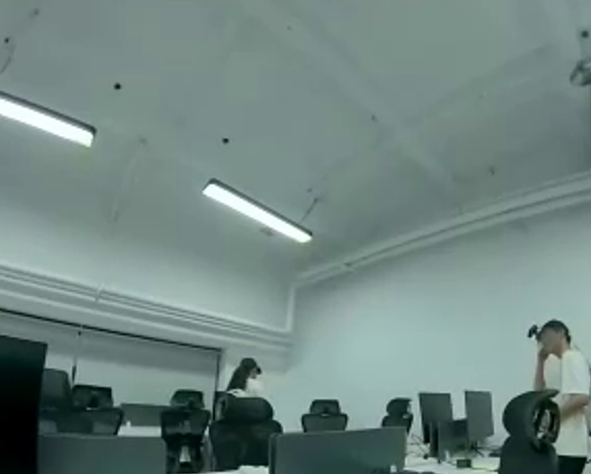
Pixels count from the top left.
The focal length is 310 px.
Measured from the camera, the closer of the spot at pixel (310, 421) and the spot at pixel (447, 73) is the spot at pixel (447, 73).
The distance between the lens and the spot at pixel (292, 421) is 3.9 m.
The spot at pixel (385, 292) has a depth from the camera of 3.6 m.
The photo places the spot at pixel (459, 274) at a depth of 2.9 m.
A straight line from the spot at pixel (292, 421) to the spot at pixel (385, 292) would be 2.2 m long.
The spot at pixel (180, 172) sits 3.5 m from the camera.
